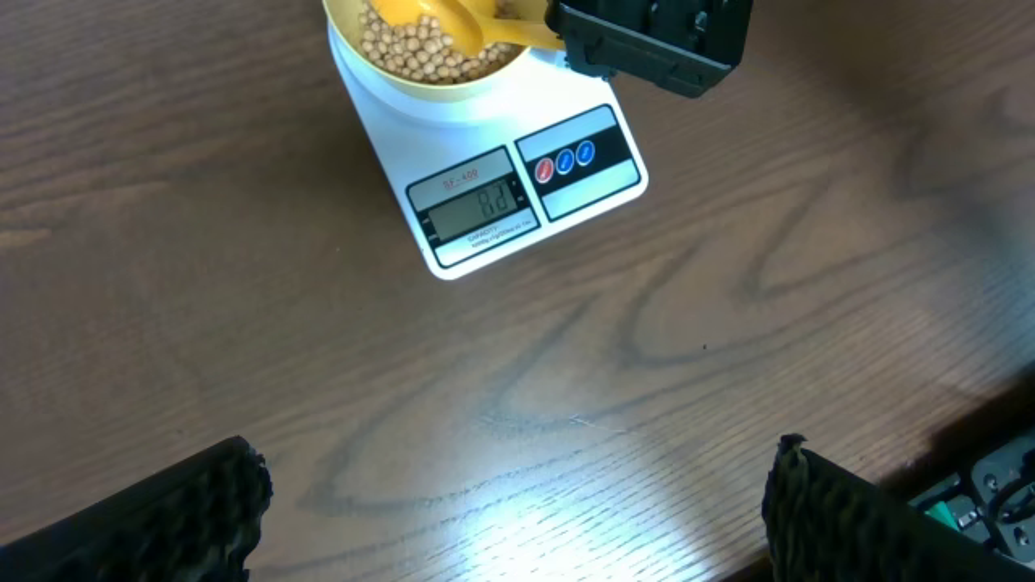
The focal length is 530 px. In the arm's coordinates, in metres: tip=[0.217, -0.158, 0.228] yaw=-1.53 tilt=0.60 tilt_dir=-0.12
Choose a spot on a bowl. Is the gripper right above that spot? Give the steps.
Bowl: pixel (450, 96)
Spot straight below the gripper: (478, 396)
Gap right in the image ~ -0.021 m
Gap up in the image ~ 0.167 m
Image right, in the arm's axes = (cos(yaw), sin(yaw)) = (cos(-1.53), sin(-1.53)) = (0.041, -0.999)
Image up, in the arm's axes = (-sin(yaw), cos(yaw)) = (0.999, 0.041)
Move = gap right * image right + gap up * image up = -0.021 * (0.041, -0.999) + 0.167 * (0.999, 0.041) = (0.166, 0.028) m
Target = tip + move = (0.217, -0.158) + (0.166, 0.028) = (0.383, -0.130) m
Distance to move = sqrt(0.166**2 + 0.028**2) = 0.168 m
Lined up (within 0.02 m)? 0.168 >= 0.02, so no
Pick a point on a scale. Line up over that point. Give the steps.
Scale: pixel (511, 162)
Spot straight below the gripper: (478, 396)
Gap right in the image ~ 0.017 m
Gap up in the image ~ 0.144 m
Image right, in the arm's axes = (cos(yaw), sin(yaw)) = (cos(-1.53), sin(-1.53)) = (0.041, -0.999)
Image up, in the arm's axes = (-sin(yaw), cos(yaw)) = (0.999, 0.041)
Move = gap right * image right + gap up * image up = 0.017 * (0.041, -0.999) + 0.144 * (0.999, 0.041) = (0.145, -0.011) m
Target = tip + move = (0.217, -0.158) + (0.145, -0.011) = (0.362, -0.169) m
Distance to move = sqrt(0.145**2 + (-0.011)**2) = 0.145 m
Lined up before moving (within 0.02 m)? 0.145 >= 0.02, so no
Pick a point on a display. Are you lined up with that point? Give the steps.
Display: pixel (487, 202)
Spot straight below the gripper: (478, 396)
Gap right in the image ~ 0.003 m
Gap up in the image ~ 0.119 m
Image right, in the arm's axes = (cos(yaw), sin(yaw)) = (cos(-1.53), sin(-1.53)) = (0.041, -0.999)
Image up, in the arm's axes = (-sin(yaw), cos(yaw)) = (0.999, 0.041)
Move = gap right * image right + gap up * image up = 0.003 * (0.041, -0.999) + 0.119 * (0.999, 0.041) = (0.119, 0.002) m
Target = tip + move = (0.217, -0.158) + (0.119, 0.002) = (0.336, -0.156) m
Distance to move = sqrt(0.119**2 + 0.002**2) = 0.119 m
Lined up (within 0.02 m)? 0.119 >= 0.02, so no
